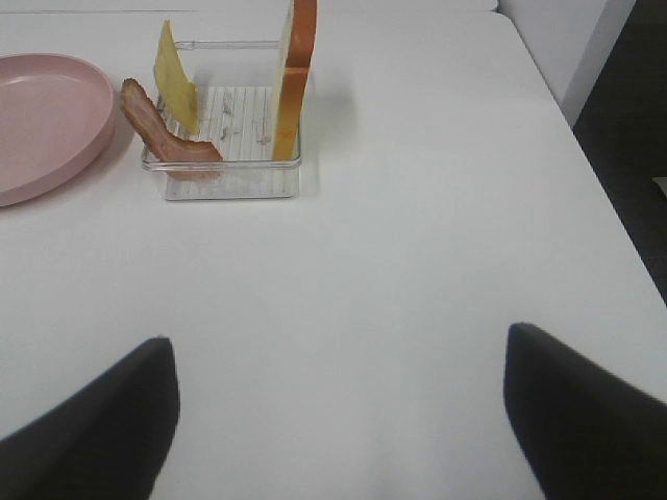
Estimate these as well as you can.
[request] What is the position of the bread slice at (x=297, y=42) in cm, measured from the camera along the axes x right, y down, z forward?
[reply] (-2.9, -15.0, 41.5)
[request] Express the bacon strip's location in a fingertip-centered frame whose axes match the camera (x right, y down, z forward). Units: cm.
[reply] (-14.0, -10.2, 32.7)
